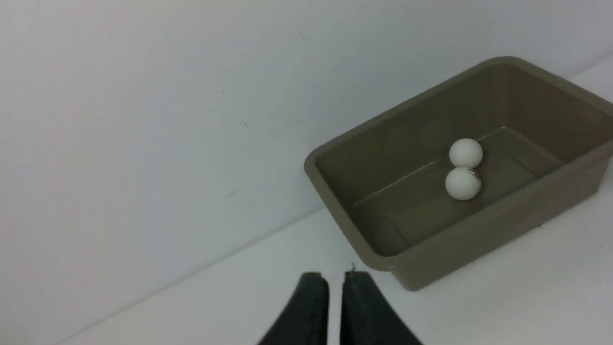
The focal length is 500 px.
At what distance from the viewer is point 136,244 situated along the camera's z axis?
0.597m

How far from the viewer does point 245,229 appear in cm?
64.3

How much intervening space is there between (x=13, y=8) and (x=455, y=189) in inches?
18.38

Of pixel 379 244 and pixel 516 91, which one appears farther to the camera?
pixel 516 91

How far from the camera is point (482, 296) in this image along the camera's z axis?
1.604 ft

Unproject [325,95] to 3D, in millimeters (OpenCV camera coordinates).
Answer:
(22, -90, 583)

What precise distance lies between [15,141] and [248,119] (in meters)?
0.225

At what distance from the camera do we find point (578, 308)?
0.450 metres

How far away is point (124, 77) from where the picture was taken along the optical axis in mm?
491

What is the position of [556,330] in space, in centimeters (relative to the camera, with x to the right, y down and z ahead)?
(22.3, 14.2, 44.1)

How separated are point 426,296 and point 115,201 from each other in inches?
13.71

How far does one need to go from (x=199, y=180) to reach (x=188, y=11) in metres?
0.190

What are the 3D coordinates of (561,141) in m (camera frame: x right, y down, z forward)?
(0.297, -0.036, 0.577)

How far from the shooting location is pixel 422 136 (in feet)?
2.079

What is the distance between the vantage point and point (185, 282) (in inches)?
25.18

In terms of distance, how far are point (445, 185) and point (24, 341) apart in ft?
1.760

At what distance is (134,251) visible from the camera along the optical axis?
60.1 cm

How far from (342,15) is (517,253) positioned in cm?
31.1

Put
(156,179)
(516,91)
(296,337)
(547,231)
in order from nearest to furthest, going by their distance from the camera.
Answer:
1. (296,337)
2. (547,231)
3. (156,179)
4. (516,91)

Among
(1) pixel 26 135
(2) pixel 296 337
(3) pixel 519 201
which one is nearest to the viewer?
(2) pixel 296 337

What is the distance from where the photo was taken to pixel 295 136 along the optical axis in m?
0.598

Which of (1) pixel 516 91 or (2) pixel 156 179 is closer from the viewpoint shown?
(2) pixel 156 179

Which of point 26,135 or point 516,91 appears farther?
point 516,91
